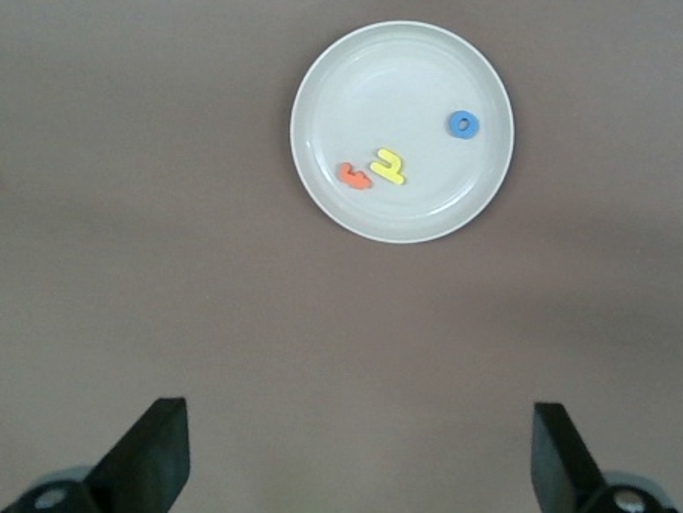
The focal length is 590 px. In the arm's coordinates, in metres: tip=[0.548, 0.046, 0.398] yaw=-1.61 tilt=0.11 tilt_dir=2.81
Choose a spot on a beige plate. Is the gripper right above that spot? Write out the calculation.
Beige plate: pixel (401, 61)
Spot straight below the gripper: (402, 172)
Offset right in the picture ≈ 0.000 m
Offset up in the picture ≈ 0.101 m
Picture right, in the arm's axes = (cos(yaw), sin(yaw)) = (cos(-1.61), sin(-1.61)) = (-0.039, -0.999)
Picture up, in the arm's axes = (-sin(yaw), cos(yaw)) = (0.999, -0.039)
Move = offset right × picture right + offset up × picture up = 0.000 × (-0.039, -0.999) + 0.101 × (0.999, -0.039) = (0.101, -0.004) m
New position = tip + move = (0.548, 0.046) + (0.101, -0.004) = (0.649, 0.042) m
Distance to move = √(0.101² + (-0.004)²) = 0.101 m
Lined up (within 0.02 m)? 0.101 ≥ 0.02, so no
